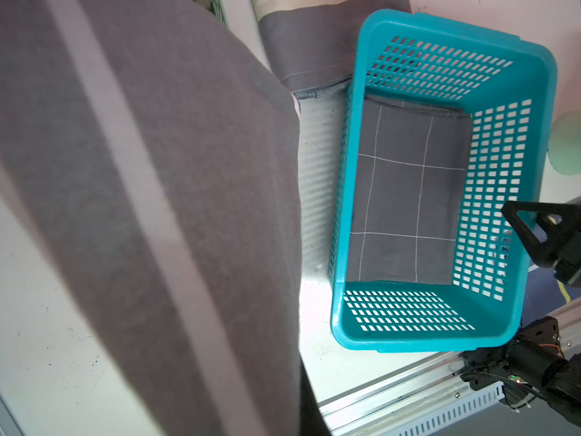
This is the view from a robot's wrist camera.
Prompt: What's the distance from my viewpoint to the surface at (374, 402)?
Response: 429 millimeters

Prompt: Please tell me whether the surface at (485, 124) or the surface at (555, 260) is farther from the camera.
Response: The surface at (485, 124)

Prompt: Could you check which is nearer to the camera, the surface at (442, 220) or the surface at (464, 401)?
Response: The surface at (442, 220)

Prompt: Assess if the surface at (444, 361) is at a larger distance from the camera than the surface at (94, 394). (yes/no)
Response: Yes

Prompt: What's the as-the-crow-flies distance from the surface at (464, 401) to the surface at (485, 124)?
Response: 453 millimeters

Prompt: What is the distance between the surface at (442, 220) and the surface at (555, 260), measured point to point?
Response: 128 millimeters

